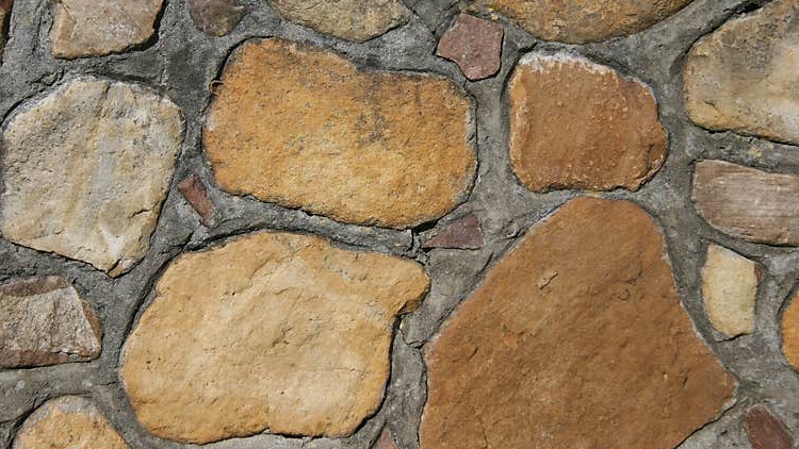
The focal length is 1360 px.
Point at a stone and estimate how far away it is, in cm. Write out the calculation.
Location: (573, 344)
Endpoints: (428, 397), (682, 308)
Size in pixels = sqrt((682 - 428)^2 + (397 - 308)^2) = 269 px
Real size ≈ 25.1 cm
Depth = focal length * real size / size in pixels = 1360 * 25.1 / 269 = 126.9 cm
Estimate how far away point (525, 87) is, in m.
1.259
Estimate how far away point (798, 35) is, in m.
1.257
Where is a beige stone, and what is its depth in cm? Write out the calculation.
Location: (267, 338)
Endpoints: (123, 381), (425, 292)
Size in pixels = sqrt((425 - 123)^2 + (381 - 292)^2) = 315 px
Real size ≈ 28.8 cm
Depth = focal length * real size / size in pixels = 1360 * 28.8 / 315 = 124.3 cm
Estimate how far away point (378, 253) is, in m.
1.260
